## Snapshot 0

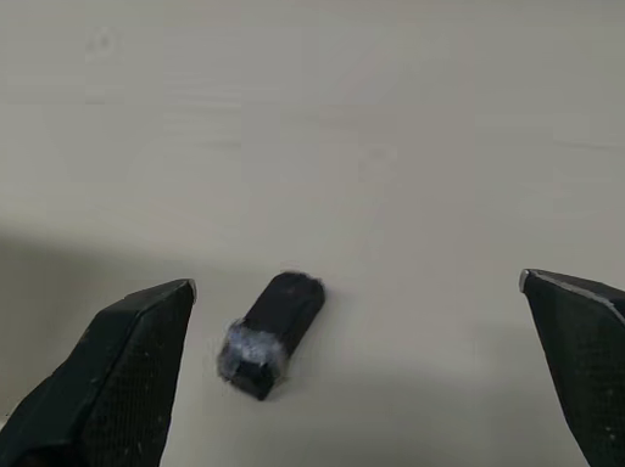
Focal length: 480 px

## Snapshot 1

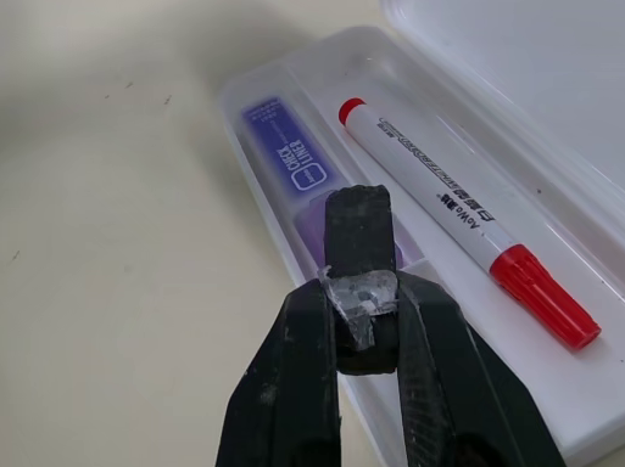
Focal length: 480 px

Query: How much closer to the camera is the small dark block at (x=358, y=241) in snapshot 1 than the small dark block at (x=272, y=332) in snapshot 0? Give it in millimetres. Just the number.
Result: 44
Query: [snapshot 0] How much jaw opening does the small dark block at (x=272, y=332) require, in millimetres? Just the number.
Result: 19
